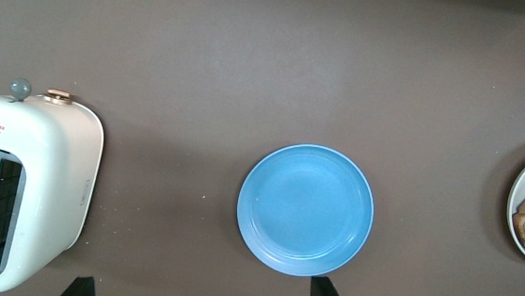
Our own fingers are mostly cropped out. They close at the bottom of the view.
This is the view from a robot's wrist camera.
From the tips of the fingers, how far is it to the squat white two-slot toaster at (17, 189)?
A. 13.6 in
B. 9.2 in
A
